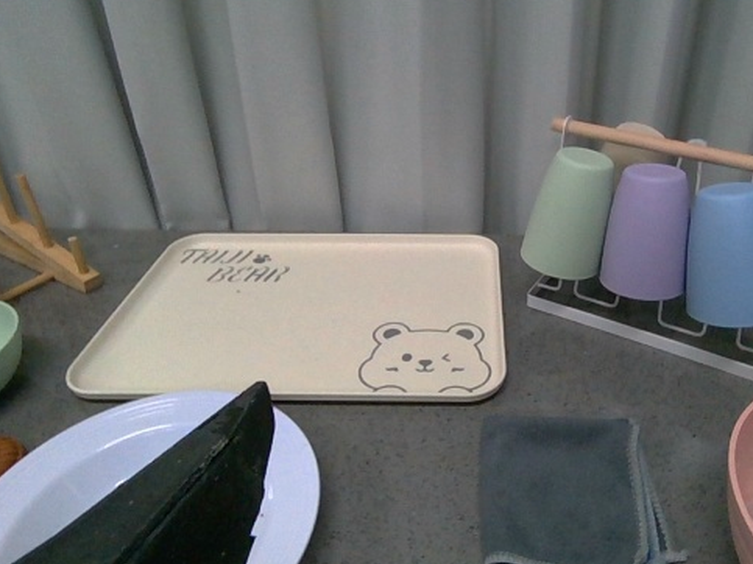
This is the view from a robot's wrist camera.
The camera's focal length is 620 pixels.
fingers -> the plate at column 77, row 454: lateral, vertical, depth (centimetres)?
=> 28.2 cm left, 26.5 cm down and 22.7 cm forward to get there.
